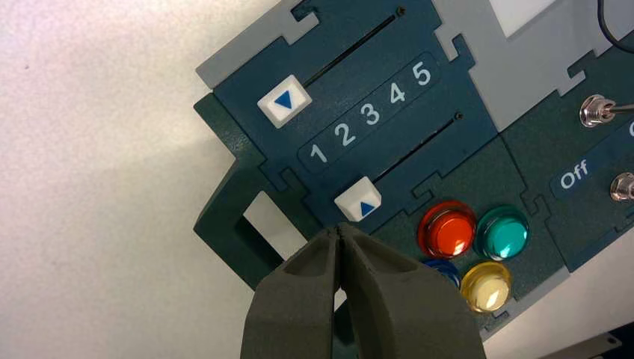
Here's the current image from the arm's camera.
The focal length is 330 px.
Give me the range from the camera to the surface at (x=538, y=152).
17 centimeters.
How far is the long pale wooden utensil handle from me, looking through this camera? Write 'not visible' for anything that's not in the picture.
not visible
